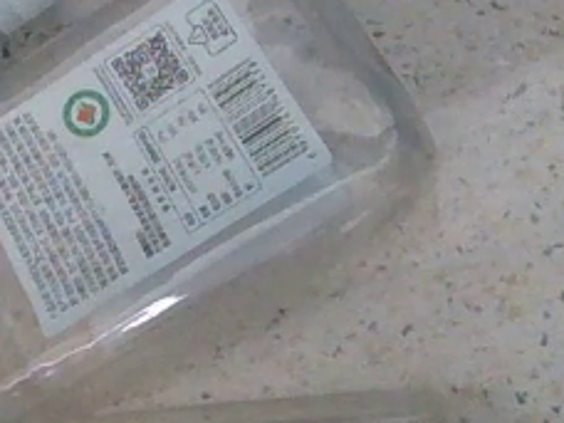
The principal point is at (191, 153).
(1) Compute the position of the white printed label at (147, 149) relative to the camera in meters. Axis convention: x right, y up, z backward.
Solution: (-0.011, 0.001, -0.249)
